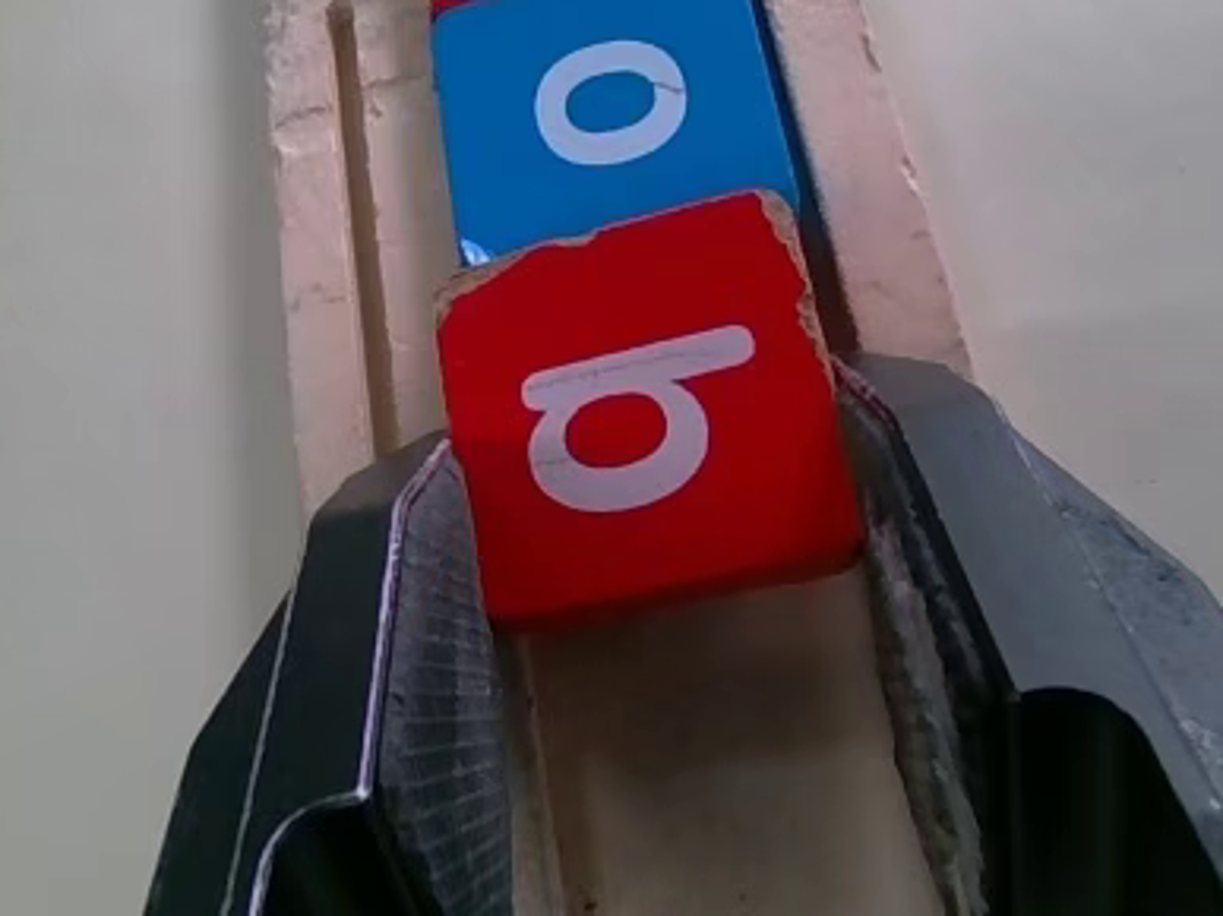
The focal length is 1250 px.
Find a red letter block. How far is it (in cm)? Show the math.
Pixel: (633, 371)
Edge pixels: (458, 451), (829, 374)
Span in the image = sqrt((829 - 458)**2 + (451 - 374)**2) = 379 px
Actual span ~ 2.9 cm
Distance from the camera = focal length * actual span / span in the image = 1250 * 2.9 / 379 = 9.6 cm
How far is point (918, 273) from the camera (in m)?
0.111
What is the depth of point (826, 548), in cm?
8.8
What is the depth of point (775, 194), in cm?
10.0
